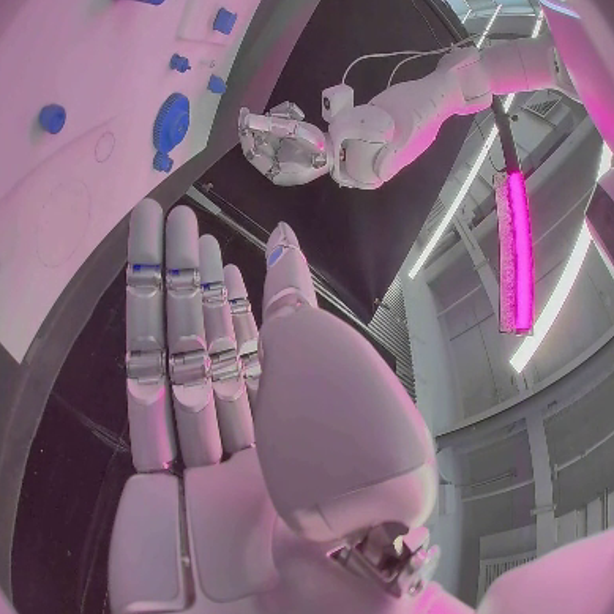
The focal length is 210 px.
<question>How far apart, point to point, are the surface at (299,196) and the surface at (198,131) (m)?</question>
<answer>0.847m</answer>
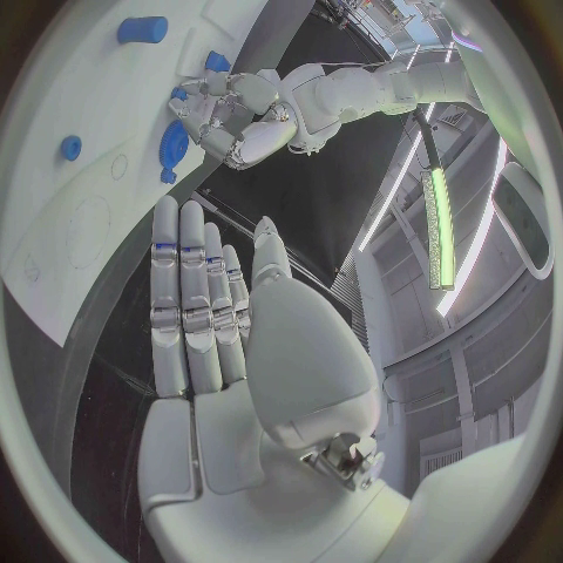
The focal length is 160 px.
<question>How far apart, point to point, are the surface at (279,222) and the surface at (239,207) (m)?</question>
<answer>0.307m</answer>
